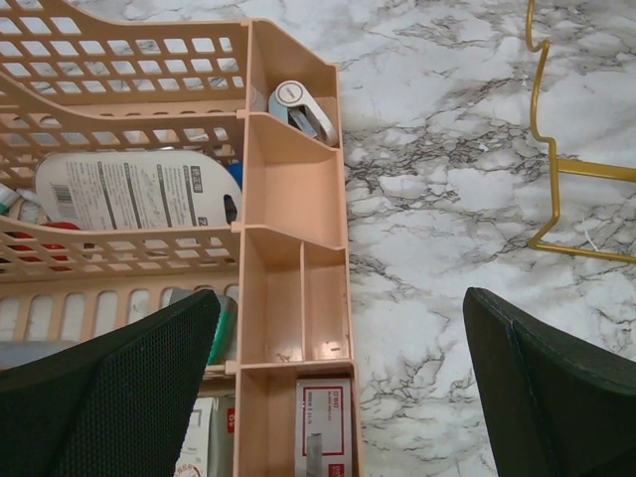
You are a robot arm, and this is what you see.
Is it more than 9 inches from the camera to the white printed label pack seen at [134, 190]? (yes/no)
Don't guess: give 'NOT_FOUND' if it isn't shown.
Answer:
yes
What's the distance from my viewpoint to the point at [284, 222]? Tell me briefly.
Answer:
12.8 inches.
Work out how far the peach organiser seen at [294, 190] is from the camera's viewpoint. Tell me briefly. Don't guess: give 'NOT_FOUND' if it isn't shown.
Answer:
Roughly 13.1 inches from the viewpoint.
